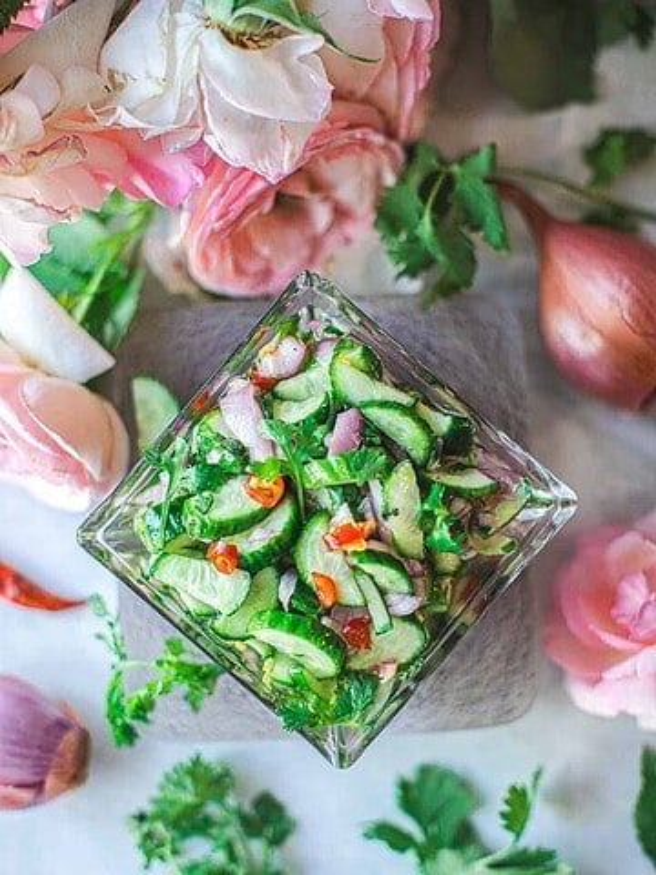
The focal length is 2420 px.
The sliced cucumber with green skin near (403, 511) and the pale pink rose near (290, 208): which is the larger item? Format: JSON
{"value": "pale pink rose"}
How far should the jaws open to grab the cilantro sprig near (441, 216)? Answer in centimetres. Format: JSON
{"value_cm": 4.7}
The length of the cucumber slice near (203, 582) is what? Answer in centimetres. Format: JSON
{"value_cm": 2.9}
